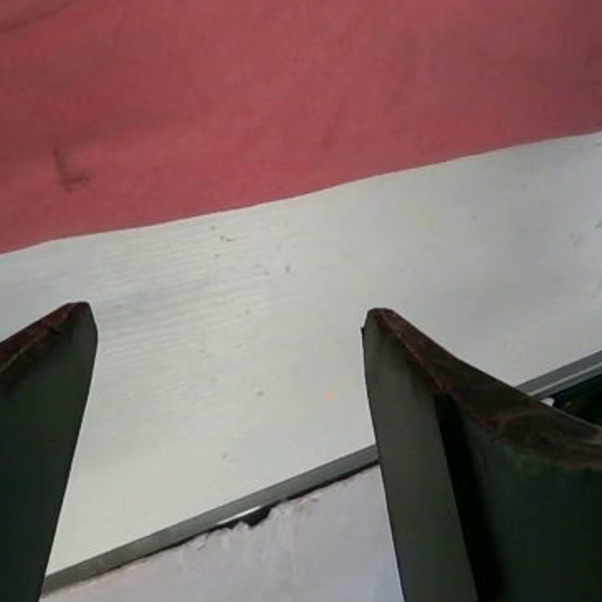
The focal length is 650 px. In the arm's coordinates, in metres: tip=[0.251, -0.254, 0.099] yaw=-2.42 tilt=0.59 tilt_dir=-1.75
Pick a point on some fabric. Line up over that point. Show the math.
Fabric: at (5, 47)
Where the gripper would land: (131, 202)
Gap right in the picture ≈ -0.028 m
Gap up in the picture ≈ 0.050 m
Picture right, in the arm's axes = (cos(yaw), sin(yaw)) = (cos(-2.42), sin(-2.42)) = (-0.751, -0.661)
Picture up, in the arm's axes = (-sin(yaw), cos(yaw)) = (0.661, -0.751)
Move = gap right * picture right + gap up * picture up = -0.028 * (-0.751, -0.661) + 0.050 * (0.661, -0.751) = (0.054, -0.019) m
Target = tip + move = (0.251, -0.254) + (0.054, -0.019) = (0.305, -0.273) m
Length of the move = sqrt(0.054^2 + (-0.019)^2) = 0.057 m
Lined up already (within 0.02 m)? 0.057 >= 0.02, so no
